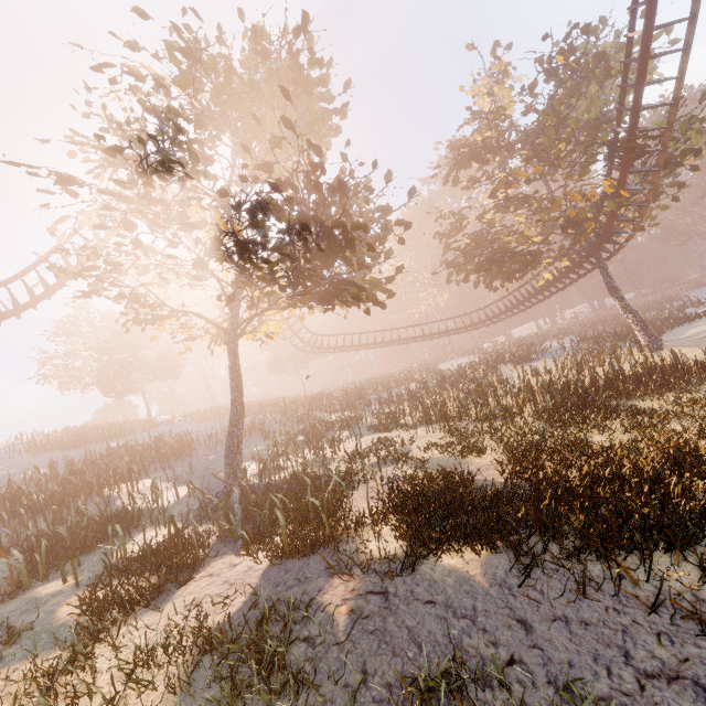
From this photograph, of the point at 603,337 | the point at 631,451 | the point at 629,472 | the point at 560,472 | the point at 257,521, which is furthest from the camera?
the point at 603,337

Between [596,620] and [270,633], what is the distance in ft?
13.7

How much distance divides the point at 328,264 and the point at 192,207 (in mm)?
3851

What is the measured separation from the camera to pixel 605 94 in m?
20.2

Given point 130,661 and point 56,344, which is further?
point 56,344

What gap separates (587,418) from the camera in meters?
11.9

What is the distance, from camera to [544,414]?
1367 cm

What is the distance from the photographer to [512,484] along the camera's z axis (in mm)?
7484

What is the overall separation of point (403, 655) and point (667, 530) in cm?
397

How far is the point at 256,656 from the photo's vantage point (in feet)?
15.1

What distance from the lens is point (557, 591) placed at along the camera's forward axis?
15.2ft

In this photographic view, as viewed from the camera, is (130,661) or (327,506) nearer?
(130,661)

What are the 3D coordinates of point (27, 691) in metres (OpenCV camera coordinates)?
(-4.77, 4.94, 5.16)

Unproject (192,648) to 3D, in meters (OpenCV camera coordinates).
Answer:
(-2.33, 4.28, 5.12)

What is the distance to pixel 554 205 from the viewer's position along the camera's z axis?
18.1 meters

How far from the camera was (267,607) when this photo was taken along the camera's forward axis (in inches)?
229

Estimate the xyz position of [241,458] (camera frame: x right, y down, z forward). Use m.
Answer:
(-3.71, 3.49, 11.70)

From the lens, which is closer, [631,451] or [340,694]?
[340,694]

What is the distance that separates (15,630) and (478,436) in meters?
12.3

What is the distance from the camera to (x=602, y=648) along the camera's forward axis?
371 centimetres

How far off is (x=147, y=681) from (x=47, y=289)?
2151 cm

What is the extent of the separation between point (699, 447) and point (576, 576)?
18.0 feet

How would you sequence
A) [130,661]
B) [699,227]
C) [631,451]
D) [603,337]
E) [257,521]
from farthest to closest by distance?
[699,227]
[603,337]
[257,521]
[631,451]
[130,661]
